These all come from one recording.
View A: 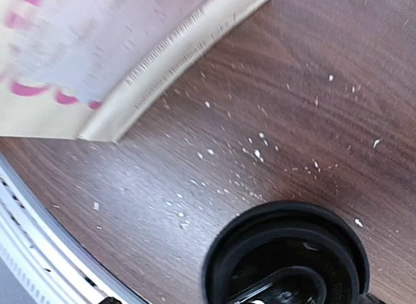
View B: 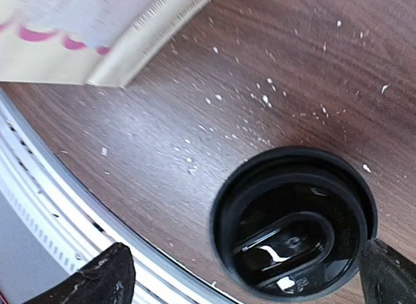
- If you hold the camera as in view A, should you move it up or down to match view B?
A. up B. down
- B. down
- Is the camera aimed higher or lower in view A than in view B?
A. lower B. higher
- B. higher
